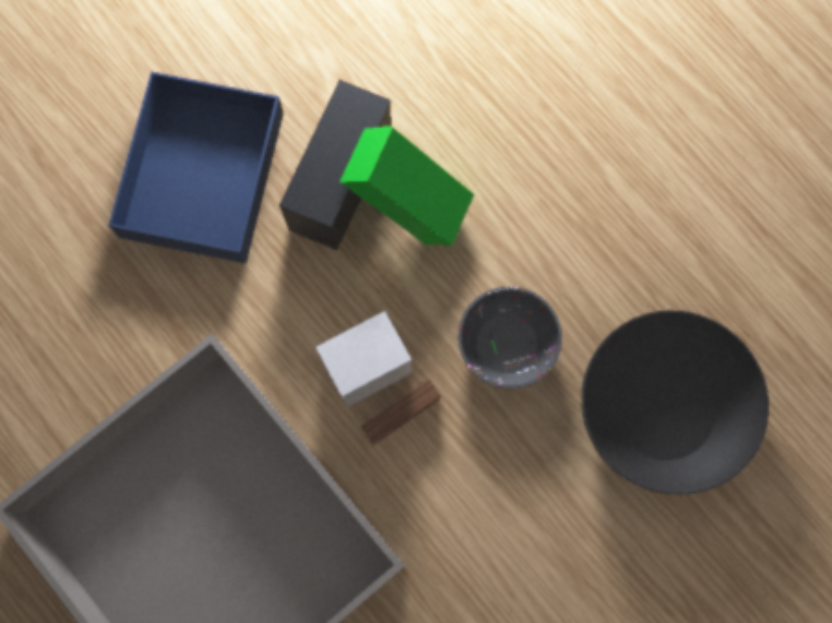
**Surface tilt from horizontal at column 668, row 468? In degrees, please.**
31

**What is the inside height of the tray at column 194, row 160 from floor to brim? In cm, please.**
3.2

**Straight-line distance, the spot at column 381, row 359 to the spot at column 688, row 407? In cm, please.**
27.2

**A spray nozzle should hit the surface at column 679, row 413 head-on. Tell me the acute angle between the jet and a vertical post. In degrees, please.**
0

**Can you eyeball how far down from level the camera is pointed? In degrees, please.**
76

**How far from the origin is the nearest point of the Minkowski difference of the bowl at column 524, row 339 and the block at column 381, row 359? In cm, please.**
4.3

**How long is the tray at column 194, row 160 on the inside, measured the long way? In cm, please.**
14.3

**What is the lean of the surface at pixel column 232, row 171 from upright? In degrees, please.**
90

